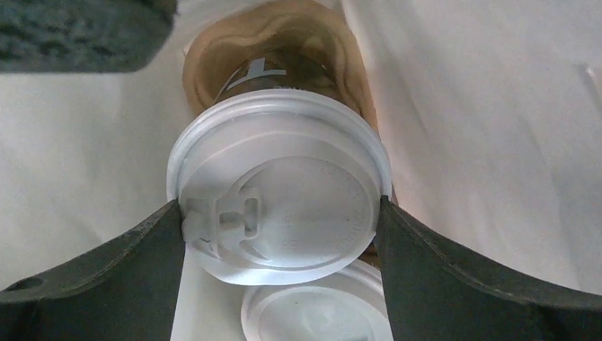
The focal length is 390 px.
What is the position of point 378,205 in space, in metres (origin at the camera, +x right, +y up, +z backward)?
(0.029, -0.013, -0.146)

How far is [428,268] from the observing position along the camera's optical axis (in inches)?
3.84

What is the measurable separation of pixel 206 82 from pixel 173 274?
0.136m

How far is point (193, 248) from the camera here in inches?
5.73

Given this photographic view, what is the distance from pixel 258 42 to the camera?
0.715 ft

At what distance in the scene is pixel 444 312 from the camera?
0.290ft

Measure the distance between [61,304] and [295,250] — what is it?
0.102 meters

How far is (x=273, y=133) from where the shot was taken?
126mm

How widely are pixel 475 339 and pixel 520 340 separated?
0.58 inches

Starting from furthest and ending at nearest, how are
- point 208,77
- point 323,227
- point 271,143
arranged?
point 208,77 → point 323,227 → point 271,143

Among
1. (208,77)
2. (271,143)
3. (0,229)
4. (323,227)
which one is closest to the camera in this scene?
(271,143)

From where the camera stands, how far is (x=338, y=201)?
0.144m

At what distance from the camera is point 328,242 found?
15.5cm

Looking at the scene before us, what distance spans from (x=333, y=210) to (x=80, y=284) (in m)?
0.092

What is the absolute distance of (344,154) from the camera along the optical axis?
13.2 centimetres

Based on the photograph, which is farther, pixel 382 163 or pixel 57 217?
pixel 57 217

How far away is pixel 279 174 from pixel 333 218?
0.094 feet

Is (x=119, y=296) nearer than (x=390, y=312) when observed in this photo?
Yes

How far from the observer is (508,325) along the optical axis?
2.51 inches

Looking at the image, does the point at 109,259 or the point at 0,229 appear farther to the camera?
the point at 0,229

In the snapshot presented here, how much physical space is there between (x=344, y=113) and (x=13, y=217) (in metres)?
0.245

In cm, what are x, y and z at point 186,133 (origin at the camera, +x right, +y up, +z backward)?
(-4.0, 1.3, -13.5)

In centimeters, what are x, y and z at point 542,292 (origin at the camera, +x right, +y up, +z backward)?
(4.3, -2.2, -7.0)
